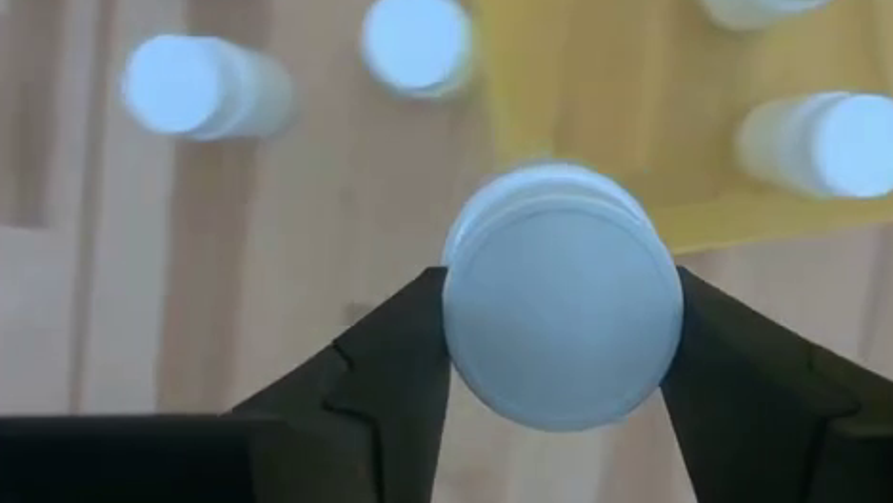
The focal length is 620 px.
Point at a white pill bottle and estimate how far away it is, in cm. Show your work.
Position in the image: (562, 296)
Endpoints: (444, 297), (682, 297)
Size in pixels = 682 - 444 = 238 px
Real size ≈ 3.5 cm
Distance from the camera = focal length · real size / size in pixels = 620 · 3.5 / 238 = 9.1 cm
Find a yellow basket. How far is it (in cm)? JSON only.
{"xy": [623, 10], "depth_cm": 27.9}
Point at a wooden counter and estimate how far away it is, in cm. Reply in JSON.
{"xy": [37, 220], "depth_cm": 29.6}
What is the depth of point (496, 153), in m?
0.285
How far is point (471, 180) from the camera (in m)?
0.287
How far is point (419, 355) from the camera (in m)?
0.076
